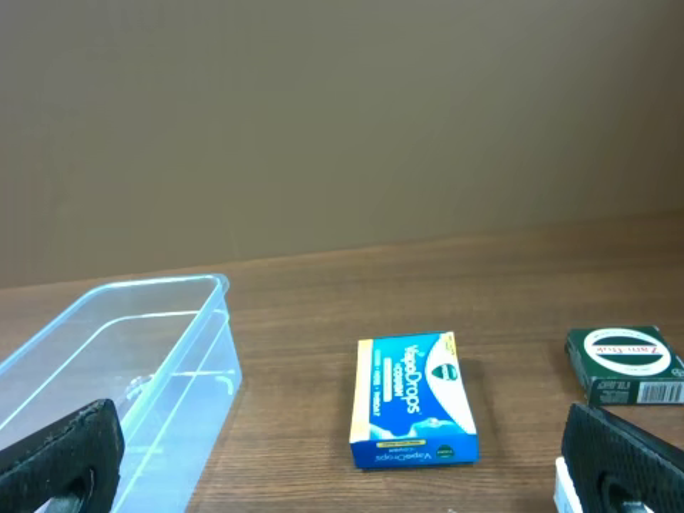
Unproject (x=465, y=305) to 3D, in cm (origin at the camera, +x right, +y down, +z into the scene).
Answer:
(12.7, 5.0, 47.0)

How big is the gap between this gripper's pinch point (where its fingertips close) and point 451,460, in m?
0.235

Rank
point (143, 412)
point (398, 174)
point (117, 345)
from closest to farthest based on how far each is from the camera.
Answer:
point (143, 412), point (117, 345), point (398, 174)

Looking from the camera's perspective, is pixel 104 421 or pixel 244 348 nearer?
pixel 104 421

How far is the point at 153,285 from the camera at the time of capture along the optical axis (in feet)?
1.293

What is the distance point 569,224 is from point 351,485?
463 millimetres

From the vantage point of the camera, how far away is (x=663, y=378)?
0.303 m

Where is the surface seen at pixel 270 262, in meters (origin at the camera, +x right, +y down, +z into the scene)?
(-0.100, 0.009, 0.650)

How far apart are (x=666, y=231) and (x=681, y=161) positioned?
98mm

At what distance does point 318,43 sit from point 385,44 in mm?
77

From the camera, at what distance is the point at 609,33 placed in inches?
19.88

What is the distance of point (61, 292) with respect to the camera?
67.1cm

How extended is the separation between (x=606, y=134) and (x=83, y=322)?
0.599 m

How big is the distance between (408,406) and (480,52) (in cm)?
41.5

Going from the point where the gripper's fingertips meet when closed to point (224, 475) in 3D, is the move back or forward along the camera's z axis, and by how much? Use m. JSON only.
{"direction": "forward", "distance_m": 0.231}

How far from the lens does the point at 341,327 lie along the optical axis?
1.548 feet

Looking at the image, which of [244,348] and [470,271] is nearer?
[244,348]

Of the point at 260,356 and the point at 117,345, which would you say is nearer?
the point at 117,345

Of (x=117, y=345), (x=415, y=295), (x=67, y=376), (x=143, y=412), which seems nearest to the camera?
(x=143, y=412)

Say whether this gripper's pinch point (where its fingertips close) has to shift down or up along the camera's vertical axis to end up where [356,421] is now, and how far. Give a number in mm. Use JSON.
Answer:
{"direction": "down", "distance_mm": 76}

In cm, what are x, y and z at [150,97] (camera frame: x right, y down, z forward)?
(-23.7, -19.7, 57.6)

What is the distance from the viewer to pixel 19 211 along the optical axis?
66.1 centimetres

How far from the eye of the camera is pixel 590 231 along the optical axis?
57.5 cm

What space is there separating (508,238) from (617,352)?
28.0cm

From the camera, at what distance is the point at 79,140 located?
60.8 centimetres

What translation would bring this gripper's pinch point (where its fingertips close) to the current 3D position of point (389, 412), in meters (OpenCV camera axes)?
(0.030, 0.070, 0.214)

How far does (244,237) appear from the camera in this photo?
65.5 cm
